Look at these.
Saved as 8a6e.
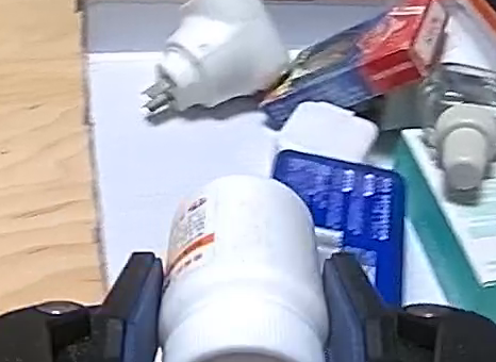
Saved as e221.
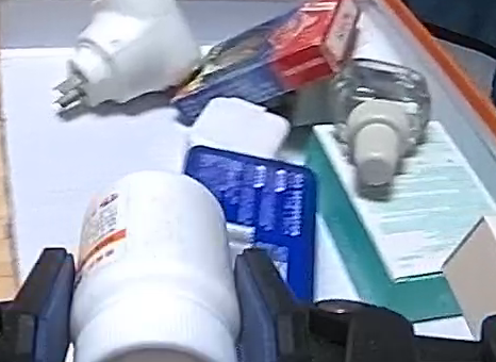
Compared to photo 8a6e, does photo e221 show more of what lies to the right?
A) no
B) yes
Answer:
B)
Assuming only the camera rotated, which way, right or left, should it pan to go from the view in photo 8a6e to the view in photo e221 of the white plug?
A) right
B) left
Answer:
A)
